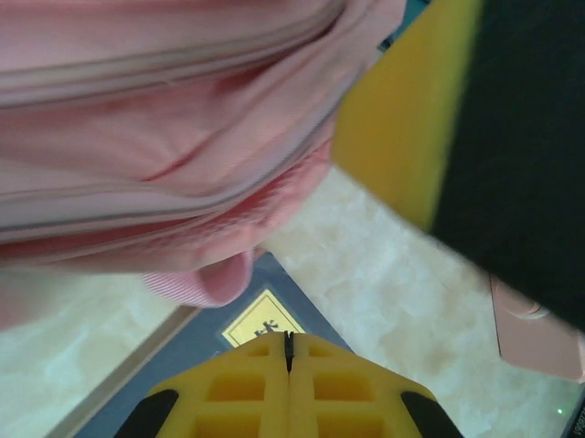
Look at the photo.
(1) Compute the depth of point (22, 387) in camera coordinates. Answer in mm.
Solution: 138
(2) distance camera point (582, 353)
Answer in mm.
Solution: 226
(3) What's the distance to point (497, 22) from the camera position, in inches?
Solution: 1.7
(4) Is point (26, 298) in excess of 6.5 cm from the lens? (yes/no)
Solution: Yes
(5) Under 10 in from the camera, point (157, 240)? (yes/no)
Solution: Yes
